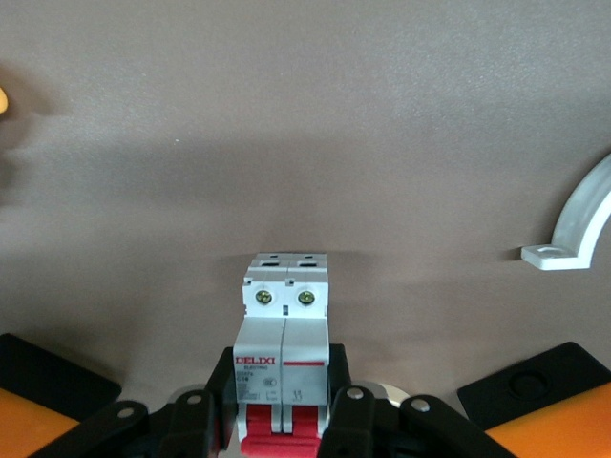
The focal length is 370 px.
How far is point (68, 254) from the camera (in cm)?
19.8
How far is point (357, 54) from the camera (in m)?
0.165
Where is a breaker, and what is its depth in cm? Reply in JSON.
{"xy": [281, 348], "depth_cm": 13.8}
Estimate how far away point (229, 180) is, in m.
0.183
